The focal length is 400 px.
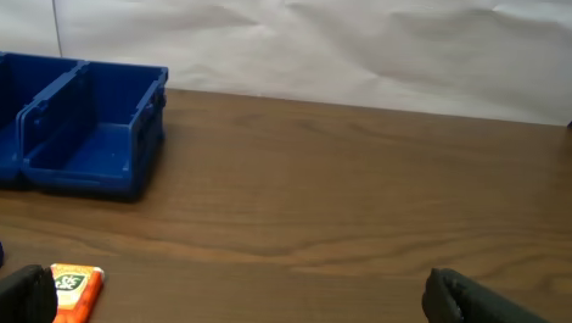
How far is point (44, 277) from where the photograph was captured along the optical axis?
0.08 metres

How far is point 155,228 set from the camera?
34.4cm

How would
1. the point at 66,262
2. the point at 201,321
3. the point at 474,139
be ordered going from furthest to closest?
the point at 474,139
the point at 66,262
the point at 201,321

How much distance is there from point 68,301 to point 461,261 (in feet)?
1.15

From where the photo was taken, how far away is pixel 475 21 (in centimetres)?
54.1

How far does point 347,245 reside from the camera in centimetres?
36.4

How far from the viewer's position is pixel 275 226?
371 millimetres

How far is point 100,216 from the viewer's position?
34.6cm

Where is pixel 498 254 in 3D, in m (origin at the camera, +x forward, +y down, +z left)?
(0.386, 0.084, -0.191)

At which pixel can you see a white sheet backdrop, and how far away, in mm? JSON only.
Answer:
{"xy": [345, 9], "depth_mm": 518}

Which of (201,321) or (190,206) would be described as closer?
(201,321)

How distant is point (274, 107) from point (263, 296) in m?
0.34

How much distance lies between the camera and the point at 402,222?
1.324 feet

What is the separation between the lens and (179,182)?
0.40 meters

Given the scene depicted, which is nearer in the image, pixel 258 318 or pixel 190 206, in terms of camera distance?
pixel 258 318

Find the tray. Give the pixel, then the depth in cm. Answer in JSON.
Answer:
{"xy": [88, 124], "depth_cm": 44.0}

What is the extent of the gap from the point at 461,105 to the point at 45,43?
60.6 centimetres

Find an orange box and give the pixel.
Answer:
(72, 293)

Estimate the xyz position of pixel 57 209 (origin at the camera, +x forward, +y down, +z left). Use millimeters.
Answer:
(345, 44, 208)

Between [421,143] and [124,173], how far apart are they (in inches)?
15.38
